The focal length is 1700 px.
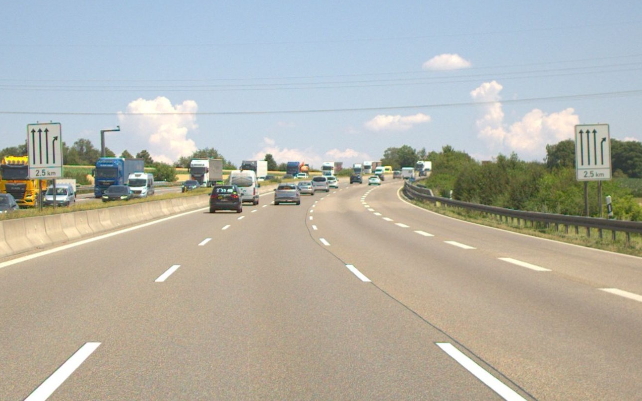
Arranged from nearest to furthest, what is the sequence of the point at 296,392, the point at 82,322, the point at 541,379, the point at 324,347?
the point at 296,392, the point at 541,379, the point at 324,347, the point at 82,322

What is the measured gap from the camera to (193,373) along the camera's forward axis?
14526 millimetres

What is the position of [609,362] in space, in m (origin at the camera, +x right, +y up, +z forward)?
(2.69, -1.50, 16.00)

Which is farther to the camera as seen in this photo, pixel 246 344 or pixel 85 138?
pixel 85 138

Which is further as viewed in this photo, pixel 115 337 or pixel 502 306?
pixel 502 306

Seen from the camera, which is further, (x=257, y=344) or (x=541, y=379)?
(x=257, y=344)

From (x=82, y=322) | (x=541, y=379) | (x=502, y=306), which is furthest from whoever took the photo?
(x=502, y=306)

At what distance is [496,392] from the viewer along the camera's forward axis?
1335 cm

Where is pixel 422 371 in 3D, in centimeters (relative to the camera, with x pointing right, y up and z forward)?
(88, -148, 1480)

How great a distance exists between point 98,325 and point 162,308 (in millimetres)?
2949

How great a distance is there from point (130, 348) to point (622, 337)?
18.2 feet

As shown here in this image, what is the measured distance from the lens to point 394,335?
18.5 meters

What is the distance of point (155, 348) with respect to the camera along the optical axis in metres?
16.7

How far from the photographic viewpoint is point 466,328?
19.5m

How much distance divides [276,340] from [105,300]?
659 centimetres

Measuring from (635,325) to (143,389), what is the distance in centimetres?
867

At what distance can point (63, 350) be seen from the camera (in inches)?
651

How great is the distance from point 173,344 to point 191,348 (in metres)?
0.56

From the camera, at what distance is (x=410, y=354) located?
16.4 meters

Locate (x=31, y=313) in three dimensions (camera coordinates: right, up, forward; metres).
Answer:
(-3.65, -1.41, 21.32)

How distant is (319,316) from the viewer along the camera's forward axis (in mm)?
20993

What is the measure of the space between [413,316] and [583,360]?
524 centimetres

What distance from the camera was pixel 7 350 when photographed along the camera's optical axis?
16.3 metres
